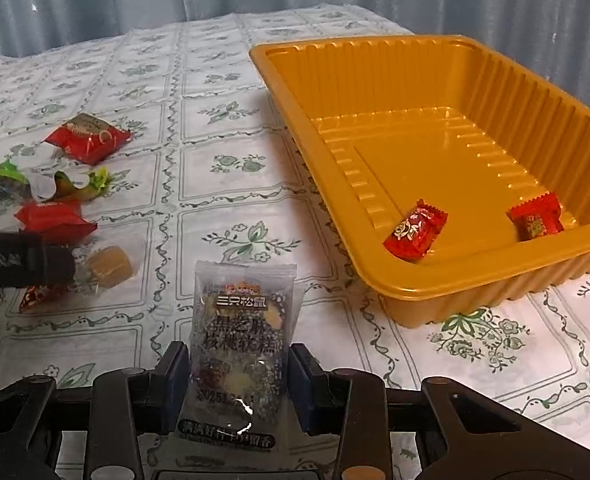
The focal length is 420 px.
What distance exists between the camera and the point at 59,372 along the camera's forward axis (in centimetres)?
17.5

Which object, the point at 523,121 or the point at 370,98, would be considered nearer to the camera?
the point at 523,121

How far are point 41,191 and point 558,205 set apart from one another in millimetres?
327

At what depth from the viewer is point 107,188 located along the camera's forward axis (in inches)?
11.46

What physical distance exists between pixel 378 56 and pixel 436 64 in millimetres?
59

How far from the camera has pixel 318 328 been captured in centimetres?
19.6

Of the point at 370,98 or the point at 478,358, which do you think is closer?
the point at 478,358

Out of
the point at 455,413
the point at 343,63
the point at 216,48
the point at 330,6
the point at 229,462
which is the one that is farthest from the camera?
the point at 330,6

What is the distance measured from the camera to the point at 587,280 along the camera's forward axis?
211 mm

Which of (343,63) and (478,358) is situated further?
(343,63)

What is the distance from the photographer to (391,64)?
347mm

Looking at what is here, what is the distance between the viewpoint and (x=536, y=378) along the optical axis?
0.17m

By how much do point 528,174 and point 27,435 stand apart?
13.21 inches

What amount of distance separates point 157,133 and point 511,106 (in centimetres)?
30.0

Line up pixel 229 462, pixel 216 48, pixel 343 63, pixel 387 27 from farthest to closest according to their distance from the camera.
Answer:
pixel 387 27
pixel 216 48
pixel 343 63
pixel 229 462

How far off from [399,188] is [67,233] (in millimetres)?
213

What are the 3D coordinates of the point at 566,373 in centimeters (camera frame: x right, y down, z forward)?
(13.2, 6.1, 16.8)

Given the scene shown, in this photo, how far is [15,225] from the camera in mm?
261

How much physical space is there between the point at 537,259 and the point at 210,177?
0.720 feet

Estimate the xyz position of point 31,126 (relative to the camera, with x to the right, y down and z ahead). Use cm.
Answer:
(-27.2, -12.2, 37.7)

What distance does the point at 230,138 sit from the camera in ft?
1.10

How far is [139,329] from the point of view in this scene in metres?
0.20

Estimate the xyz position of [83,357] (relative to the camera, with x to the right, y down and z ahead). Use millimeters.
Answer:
(-100, 57, 183)
